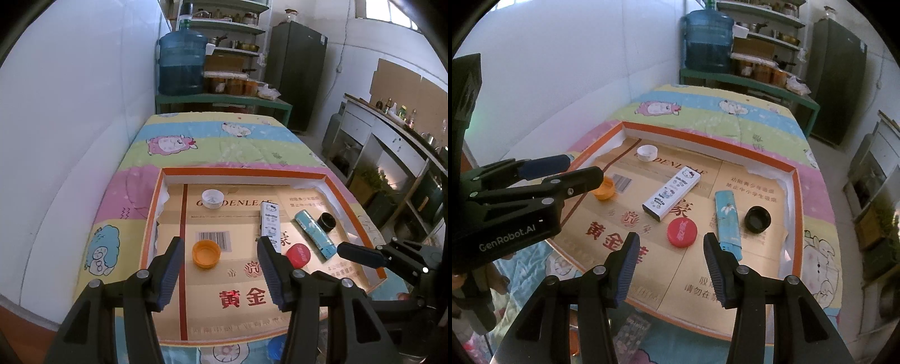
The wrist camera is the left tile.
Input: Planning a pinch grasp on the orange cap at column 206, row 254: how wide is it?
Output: The orange cap at column 206, row 254 has a width of 3.0 centimeters.
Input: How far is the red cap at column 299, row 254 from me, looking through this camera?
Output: The red cap at column 299, row 254 sits 18.0 centimeters from the camera.
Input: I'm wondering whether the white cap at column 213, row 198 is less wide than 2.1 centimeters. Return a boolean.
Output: false
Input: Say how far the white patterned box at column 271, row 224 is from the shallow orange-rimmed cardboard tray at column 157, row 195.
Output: Measured in 3D, the distance from the white patterned box at column 271, row 224 to the shallow orange-rimmed cardboard tray at column 157, row 195 is 15.1 centimeters.
